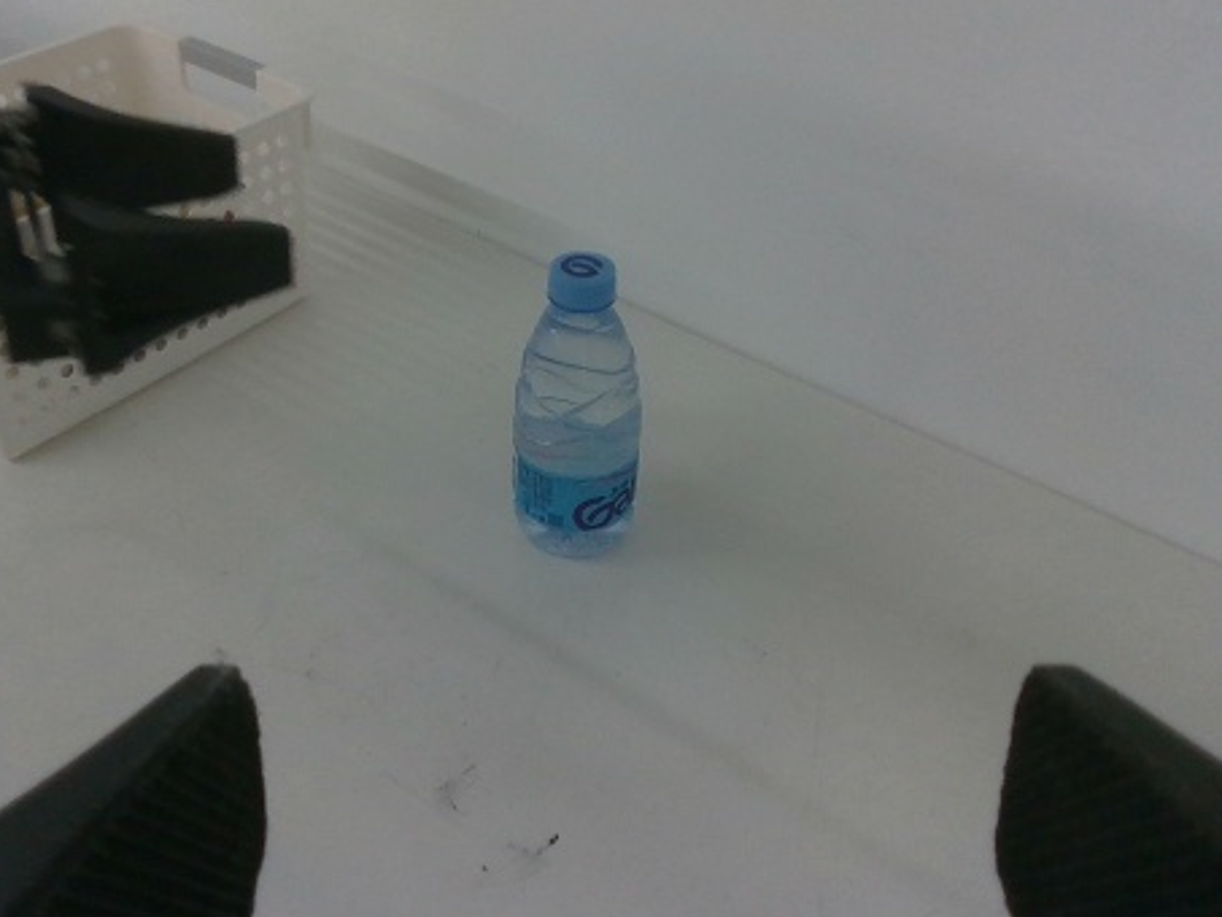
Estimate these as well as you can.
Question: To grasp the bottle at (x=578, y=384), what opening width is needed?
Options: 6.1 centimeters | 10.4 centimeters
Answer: 6.1 centimeters

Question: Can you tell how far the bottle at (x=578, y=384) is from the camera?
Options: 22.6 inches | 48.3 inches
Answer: 22.6 inches

